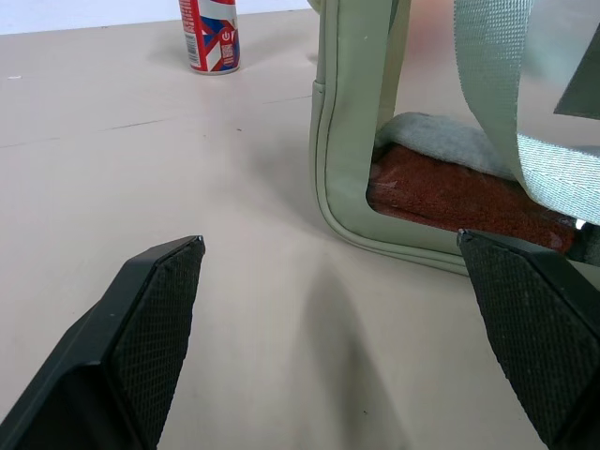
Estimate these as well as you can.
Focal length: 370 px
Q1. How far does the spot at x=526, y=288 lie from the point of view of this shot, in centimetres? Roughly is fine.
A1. 7 centimetres

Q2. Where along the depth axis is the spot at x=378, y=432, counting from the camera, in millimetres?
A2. 120 millimetres

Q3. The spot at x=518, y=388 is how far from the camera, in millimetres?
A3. 74 millimetres

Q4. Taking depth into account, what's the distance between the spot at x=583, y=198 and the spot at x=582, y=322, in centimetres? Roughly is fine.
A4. 9 centimetres

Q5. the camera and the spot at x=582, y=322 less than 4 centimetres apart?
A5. No

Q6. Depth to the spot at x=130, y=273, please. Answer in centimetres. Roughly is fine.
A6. 7 centimetres

